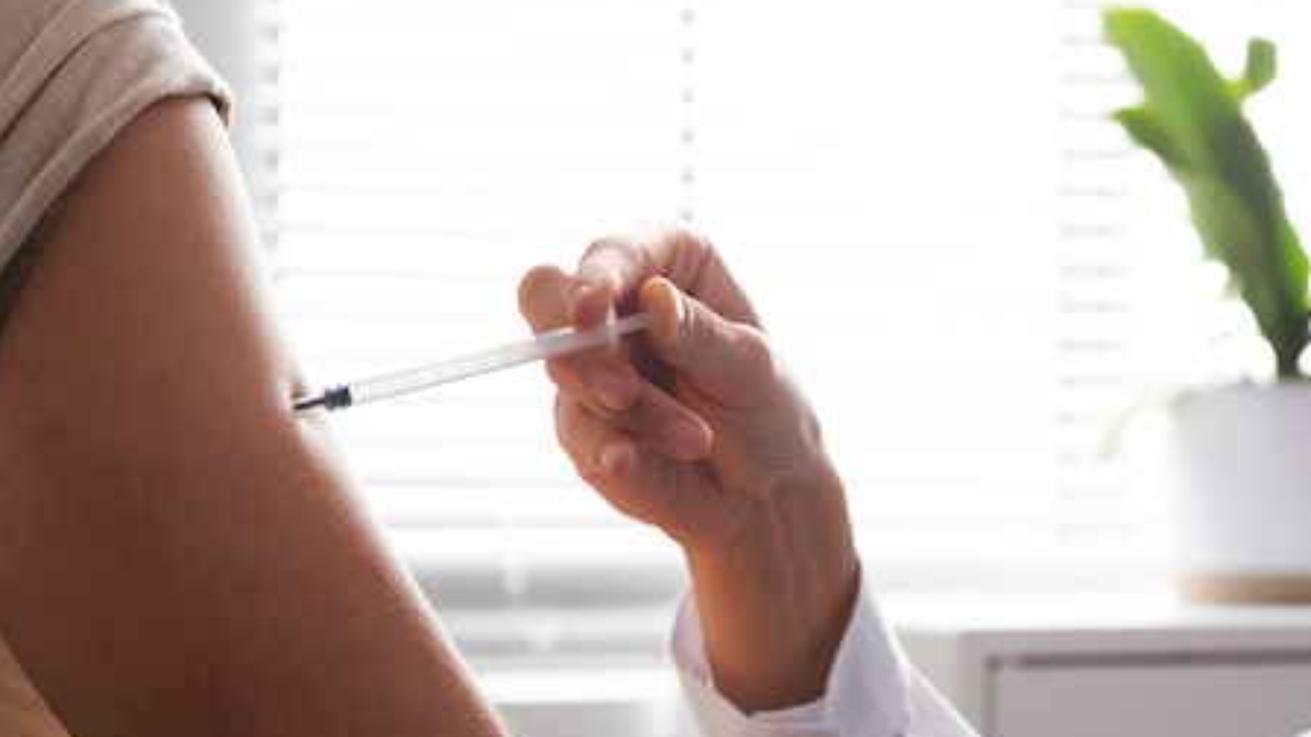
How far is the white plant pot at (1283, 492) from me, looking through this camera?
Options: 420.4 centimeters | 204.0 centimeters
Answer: 204.0 centimeters
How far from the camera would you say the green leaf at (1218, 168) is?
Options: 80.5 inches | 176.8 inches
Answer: 80.5 inches
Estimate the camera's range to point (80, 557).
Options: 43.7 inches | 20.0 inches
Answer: 43.7 inches
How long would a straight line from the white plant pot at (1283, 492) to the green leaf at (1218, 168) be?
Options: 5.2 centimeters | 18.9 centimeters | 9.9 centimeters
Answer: 18.9 centimeters
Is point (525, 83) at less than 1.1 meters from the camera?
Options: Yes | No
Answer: No
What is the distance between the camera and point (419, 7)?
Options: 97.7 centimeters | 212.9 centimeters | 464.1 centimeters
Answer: 212.9 centimeters
